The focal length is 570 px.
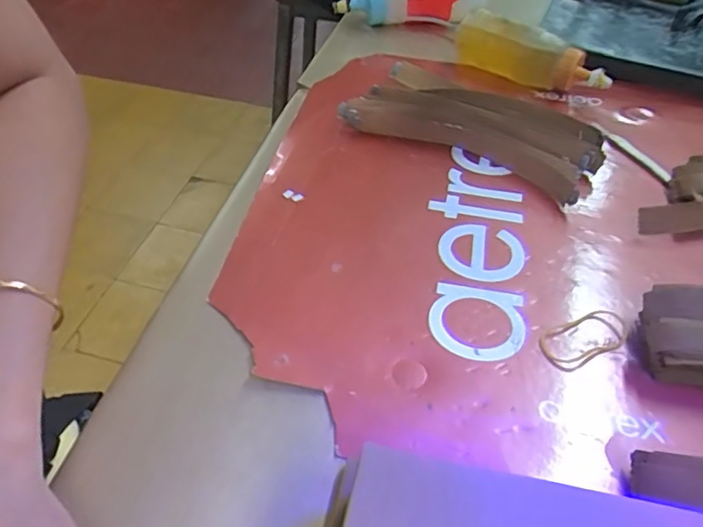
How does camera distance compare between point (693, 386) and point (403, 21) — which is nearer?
point (693, 386)

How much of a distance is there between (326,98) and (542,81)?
0.195 m

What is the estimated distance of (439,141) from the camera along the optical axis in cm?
45.3

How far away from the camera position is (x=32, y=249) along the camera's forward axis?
0.284 m

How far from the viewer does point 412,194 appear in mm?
407

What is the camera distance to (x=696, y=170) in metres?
0.411

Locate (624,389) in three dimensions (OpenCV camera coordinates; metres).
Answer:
(0.147, 0.068, 0.305)

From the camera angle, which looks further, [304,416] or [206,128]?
[206,128]

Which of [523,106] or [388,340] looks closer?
[388,340]

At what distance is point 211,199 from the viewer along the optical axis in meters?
1.490

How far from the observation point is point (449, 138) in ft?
1.470

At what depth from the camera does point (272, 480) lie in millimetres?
266

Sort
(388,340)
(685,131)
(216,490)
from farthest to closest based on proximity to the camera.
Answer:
(685,131)
(388,340)
(216,490)

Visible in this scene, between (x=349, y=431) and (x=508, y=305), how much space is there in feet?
0.415

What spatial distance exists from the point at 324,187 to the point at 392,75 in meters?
0.149

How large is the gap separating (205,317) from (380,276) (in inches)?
4.31

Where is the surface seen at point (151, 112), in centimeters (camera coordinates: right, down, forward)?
(-57.5, -43.4, 163.2)

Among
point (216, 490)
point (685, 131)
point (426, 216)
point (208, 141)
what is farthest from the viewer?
point (208, 141)

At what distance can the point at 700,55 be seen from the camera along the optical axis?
21.43 inches

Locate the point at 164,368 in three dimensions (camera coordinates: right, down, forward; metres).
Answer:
(-0.102, 0.057, 0.310)

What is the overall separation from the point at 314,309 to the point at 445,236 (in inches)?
4.18

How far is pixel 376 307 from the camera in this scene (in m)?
0.340

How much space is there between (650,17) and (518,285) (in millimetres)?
428
